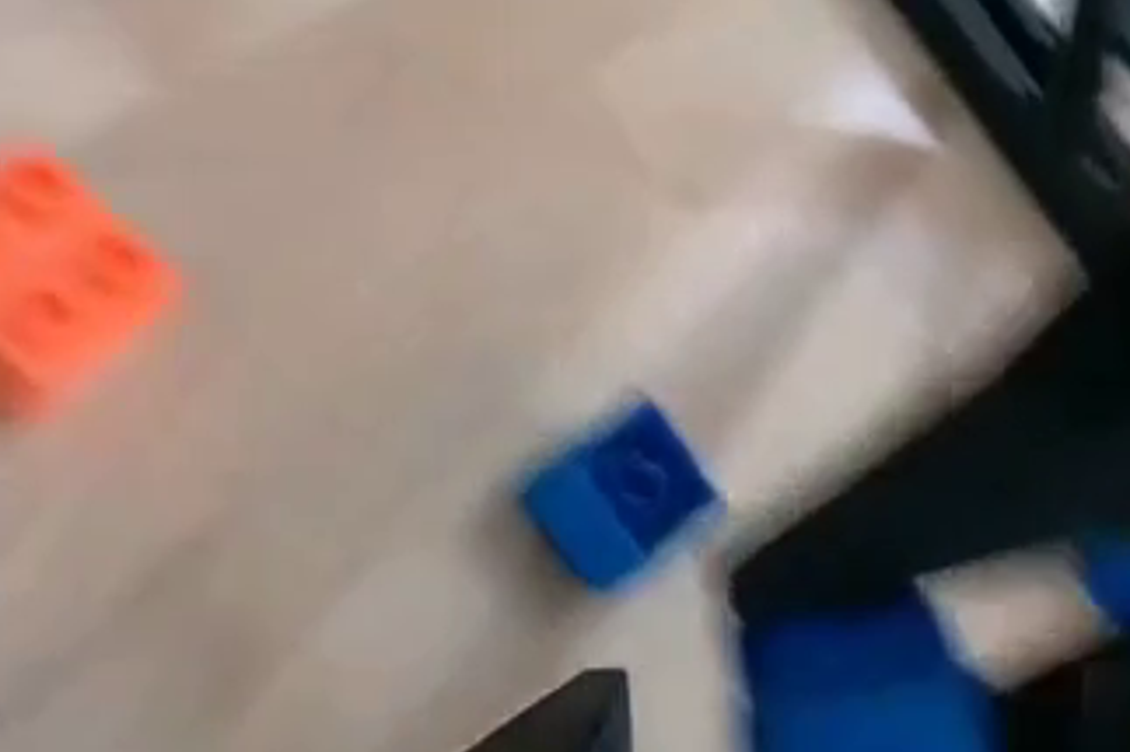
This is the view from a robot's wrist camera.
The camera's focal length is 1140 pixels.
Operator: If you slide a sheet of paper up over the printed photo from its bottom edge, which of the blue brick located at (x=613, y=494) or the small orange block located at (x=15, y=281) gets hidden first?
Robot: the blue brick
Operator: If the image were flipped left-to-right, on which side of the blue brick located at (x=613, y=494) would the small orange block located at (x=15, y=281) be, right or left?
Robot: right
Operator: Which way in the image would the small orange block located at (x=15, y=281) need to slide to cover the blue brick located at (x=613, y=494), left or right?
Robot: right
